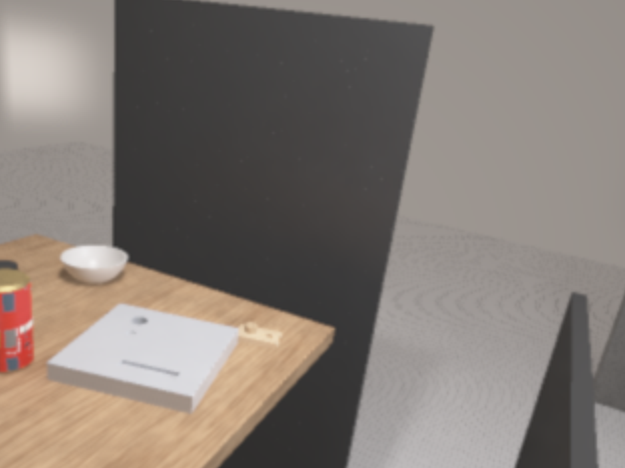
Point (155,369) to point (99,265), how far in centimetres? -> 40
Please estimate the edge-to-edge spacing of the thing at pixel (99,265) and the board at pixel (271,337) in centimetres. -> 26
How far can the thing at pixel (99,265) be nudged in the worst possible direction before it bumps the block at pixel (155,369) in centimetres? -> 11
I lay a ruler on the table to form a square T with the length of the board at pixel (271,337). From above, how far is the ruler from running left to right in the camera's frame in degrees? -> 83
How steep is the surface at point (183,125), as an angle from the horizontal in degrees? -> 90
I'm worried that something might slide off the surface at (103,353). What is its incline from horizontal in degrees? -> 0
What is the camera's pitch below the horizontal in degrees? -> 18
